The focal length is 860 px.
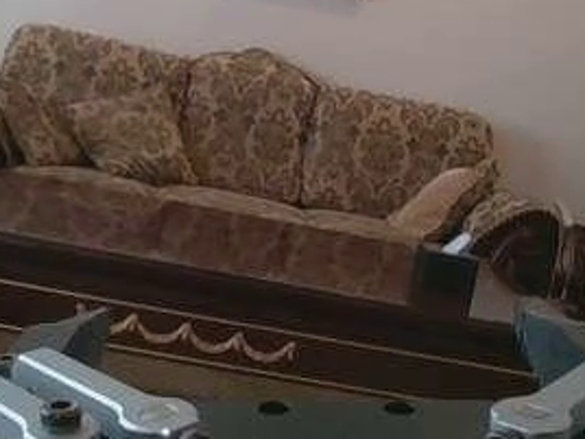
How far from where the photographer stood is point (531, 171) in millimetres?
3862

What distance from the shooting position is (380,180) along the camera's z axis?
11.387 feet

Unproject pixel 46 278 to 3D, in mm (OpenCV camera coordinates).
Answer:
(-496, 117, 1732)

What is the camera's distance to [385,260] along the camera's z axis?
2.235 metres

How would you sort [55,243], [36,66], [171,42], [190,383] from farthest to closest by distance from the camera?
[171,42], [36,66], [190,383], [55,243]

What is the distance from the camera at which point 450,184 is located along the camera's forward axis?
125.06 inches

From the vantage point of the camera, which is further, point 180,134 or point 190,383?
point 180,134

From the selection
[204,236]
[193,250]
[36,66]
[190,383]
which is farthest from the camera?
[36,66]

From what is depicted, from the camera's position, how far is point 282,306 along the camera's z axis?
1.764m

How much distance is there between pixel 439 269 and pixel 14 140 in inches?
65.49

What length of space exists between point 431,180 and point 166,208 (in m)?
1.457

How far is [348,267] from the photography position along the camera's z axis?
2038 mm

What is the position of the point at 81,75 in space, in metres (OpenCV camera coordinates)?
(-0.847, -0.579, 3.375)

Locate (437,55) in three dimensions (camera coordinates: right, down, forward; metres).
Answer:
(0.643, -0.730, 3.766)

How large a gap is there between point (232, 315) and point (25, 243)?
0.438 m

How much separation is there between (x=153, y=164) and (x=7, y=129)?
1.805 ft

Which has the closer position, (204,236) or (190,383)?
(204,236)

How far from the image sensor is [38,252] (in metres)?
1.702

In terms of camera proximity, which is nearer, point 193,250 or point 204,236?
point 193,250

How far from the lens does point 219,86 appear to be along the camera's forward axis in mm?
3467

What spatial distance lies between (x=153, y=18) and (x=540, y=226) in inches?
72.90

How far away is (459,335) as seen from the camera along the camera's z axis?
5.903 ft

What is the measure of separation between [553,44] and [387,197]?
1.089 meters
